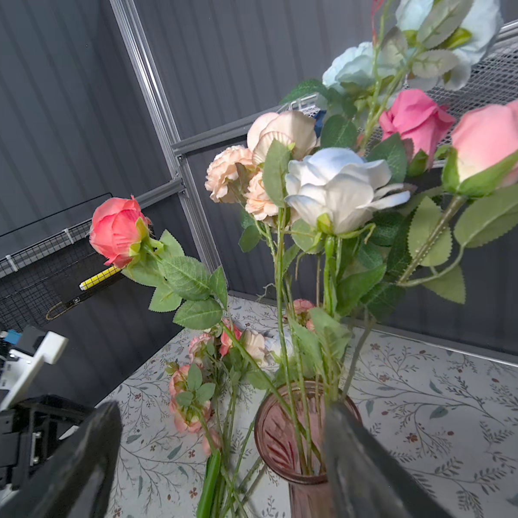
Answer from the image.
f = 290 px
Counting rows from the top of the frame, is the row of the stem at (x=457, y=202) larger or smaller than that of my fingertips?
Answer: Smaller.
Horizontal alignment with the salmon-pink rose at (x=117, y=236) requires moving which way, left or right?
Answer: Left.
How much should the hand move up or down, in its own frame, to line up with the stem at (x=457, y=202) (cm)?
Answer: Up by 3 centimeters.
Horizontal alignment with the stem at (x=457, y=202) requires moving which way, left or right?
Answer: Right.
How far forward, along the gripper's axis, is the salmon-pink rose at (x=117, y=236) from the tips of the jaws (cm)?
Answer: 23 centimeters.
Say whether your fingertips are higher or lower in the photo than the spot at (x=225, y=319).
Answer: Lower.
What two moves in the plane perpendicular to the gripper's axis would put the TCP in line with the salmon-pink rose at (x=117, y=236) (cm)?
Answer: Left by 11 centimeters, down by 4 centimeters.
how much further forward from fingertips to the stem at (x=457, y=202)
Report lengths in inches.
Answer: 5 inches.
